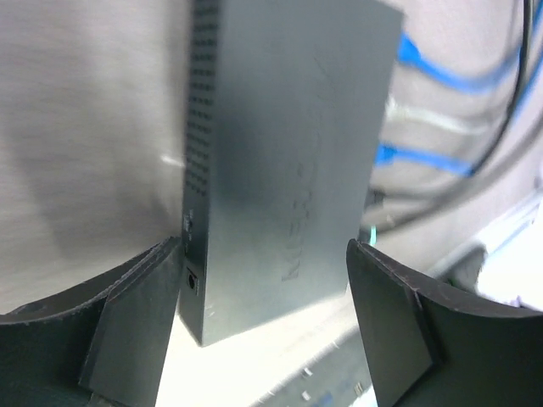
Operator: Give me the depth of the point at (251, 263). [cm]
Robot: 15.0
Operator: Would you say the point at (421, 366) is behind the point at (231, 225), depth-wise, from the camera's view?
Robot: no
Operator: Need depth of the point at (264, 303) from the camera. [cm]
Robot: 16.5
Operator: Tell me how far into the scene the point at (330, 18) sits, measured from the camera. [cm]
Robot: 13.1
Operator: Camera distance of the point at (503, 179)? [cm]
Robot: 39.4
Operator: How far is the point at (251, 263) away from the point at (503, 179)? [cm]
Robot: 38.0
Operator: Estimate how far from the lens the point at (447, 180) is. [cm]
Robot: 30.3
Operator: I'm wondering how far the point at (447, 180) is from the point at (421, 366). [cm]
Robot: 26.5
